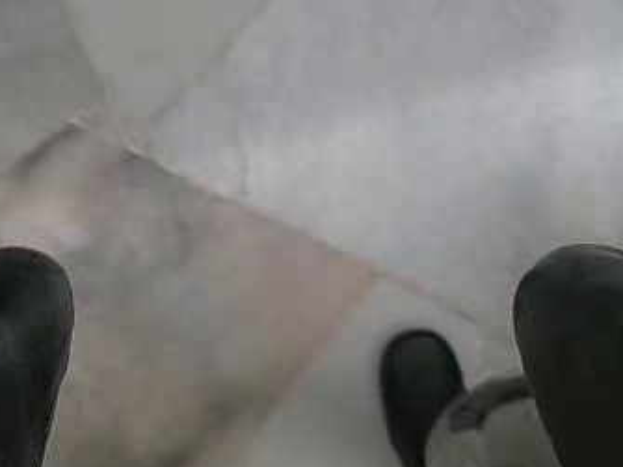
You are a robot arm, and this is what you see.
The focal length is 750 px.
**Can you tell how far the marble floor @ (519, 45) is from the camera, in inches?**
25.5

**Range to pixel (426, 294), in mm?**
643

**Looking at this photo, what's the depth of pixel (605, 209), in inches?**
25.7

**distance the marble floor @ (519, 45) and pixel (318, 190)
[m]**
0.207

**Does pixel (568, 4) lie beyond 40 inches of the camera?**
No

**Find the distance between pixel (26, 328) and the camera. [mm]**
83

